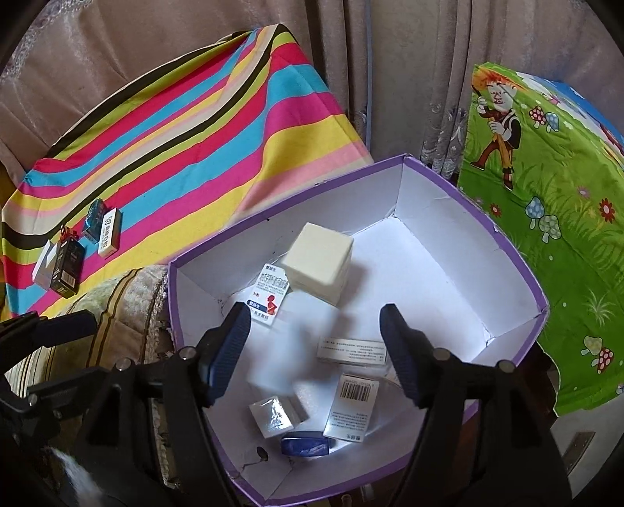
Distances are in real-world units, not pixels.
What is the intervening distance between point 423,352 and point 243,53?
25.65 inches

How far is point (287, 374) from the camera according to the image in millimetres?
243

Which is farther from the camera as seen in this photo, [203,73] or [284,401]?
[203,73]

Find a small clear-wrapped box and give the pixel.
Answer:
(272,415)

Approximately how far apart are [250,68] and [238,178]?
295 mm

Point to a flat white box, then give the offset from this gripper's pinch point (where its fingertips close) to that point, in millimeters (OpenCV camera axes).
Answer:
(351,351), offset (34, 73, 94)

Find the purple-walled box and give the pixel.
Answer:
(539,307)

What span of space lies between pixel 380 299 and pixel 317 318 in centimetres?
8.1

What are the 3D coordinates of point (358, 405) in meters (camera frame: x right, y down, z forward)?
(0.040, 0.152, 0.185)

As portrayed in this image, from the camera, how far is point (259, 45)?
0.378 m

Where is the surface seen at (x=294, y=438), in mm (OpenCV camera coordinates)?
(-22, 197, 182)

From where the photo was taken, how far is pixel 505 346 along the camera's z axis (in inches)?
6.94

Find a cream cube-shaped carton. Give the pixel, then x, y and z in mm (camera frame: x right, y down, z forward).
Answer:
(318, 267), at (2, 21, 208)

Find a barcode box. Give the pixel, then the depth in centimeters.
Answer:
(351, 409), 18.4 centimeters

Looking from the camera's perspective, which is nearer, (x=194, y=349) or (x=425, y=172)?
(x=194, y=349)

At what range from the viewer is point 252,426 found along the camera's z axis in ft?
0.609

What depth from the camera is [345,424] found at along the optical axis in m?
0.176

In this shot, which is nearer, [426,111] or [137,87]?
[137,87]

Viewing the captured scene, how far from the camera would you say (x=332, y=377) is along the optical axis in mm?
236

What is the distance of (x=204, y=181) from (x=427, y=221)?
293mm

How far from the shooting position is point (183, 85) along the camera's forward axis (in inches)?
19.19

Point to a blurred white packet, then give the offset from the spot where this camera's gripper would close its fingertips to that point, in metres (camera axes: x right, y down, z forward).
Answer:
(290, 343), offset (-0.030, 0.080, 0.132)

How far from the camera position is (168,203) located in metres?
0.270
